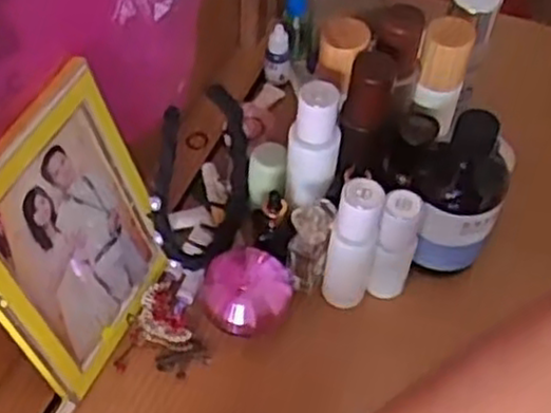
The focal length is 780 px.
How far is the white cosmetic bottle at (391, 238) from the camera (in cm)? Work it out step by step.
Endpoints: (407, 190), (385, 299)
Real size ~ 9.1 cm
Size in the image = sqrt((407 - 385)**2 + (299 - 190)**2) = 111 px
Distance from the camera = focal length * real size / size in the image = 780 * 9.1 / 111 = 63.9 cm
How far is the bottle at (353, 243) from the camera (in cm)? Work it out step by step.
Endpoints: (366, 178), (339, 309)
Real size ~ 10.7 cm
Size in the image = sqrt((366 - 339)**2 + (309 - 178)**2) = 134 px
Distance from the camera = focal length * real size / size in the image = 780 * 10.7 / 134 = 62.3 cm
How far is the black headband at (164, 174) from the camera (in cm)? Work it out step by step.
Endpoints: (208, 87), (208, 266)
Real size ~ 15.4 cm
Size in the image = 266 - 87 = 179 px
Distance from the camera = focal length * real size / size in the image = 780 * 15.4 / 179 = 67.1 cm
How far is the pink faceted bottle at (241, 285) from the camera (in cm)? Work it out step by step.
Endpoints: (200, 291), (293, 291)
Real size ~ 7.9 cm
Size in the image = 293 - 200 = 93 px
Distance from the camera = focal length * real size / size in the image = 780 * 7.9 / 93 = 66.3 cm
